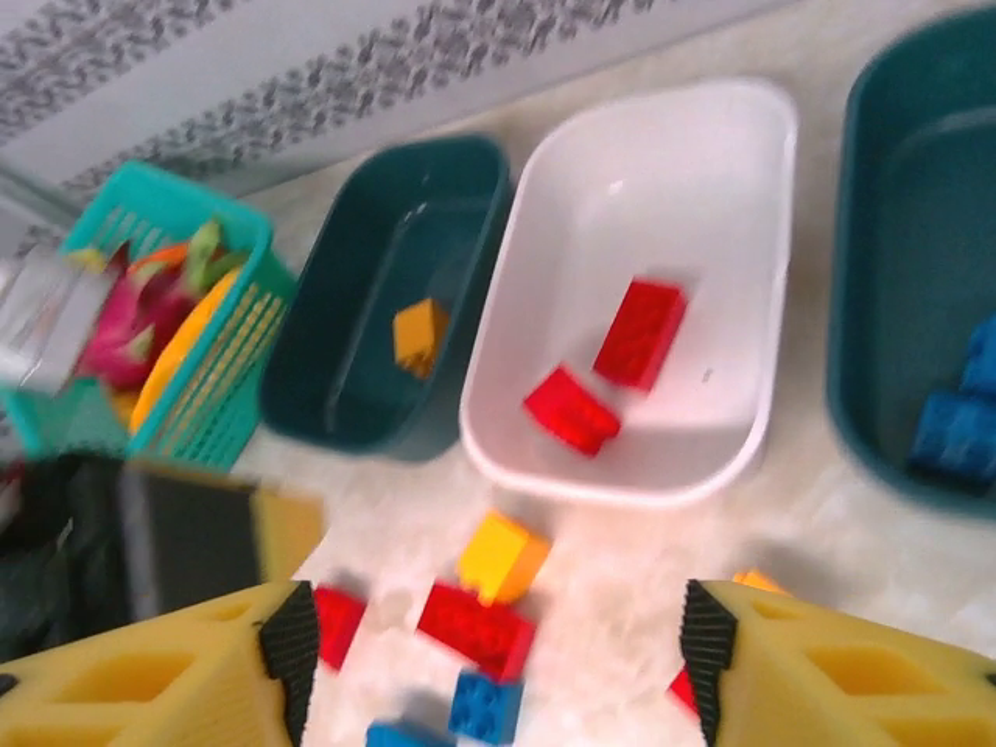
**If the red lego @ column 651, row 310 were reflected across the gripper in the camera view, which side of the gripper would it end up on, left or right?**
left

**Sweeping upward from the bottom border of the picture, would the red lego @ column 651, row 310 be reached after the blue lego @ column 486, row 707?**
yes

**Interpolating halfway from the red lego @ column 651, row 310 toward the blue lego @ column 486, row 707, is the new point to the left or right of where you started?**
left

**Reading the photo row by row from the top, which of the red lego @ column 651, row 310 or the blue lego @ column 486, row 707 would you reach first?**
the red lego

